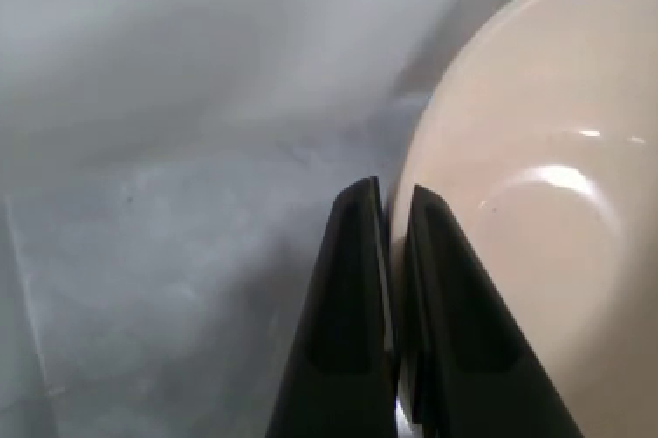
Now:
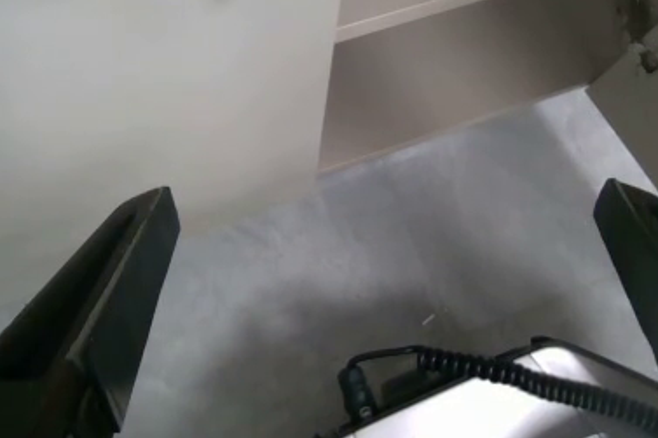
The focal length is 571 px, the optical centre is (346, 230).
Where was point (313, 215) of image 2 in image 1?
[356, 143]
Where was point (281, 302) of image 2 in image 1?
[315, 226]
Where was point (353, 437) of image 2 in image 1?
hidden
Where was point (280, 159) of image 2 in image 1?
[358, 83]
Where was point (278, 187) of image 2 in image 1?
[340, 111]
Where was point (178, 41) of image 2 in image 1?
out of view
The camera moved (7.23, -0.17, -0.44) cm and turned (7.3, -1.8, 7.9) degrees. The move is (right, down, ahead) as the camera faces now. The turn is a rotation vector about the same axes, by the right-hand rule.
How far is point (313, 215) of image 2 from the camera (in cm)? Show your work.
Match in image 1: (356, 143)
Lens distortion: small
Without the rotation = (356, 143) rotated by (-7.3, 1.8, -7.9) degrees = (367, 214)
Parallax in x = 367 − 313 = 54 px
Pixels from centre = 367 − 346 = 21 px
Depth = (focal length × move right − pixels from centre × move ahead) ÷ parallax = (571 × 7.23 − 21 × (-0.44)) ÷ 54 = (4128.33 − (-9.24)) ÷ 54 = 4137.57 ÷ 54 = 76.6 cm
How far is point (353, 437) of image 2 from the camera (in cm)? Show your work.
Match in image 1: hidden, so can't triangulate
Estimated depth ≈ 48.4 cm
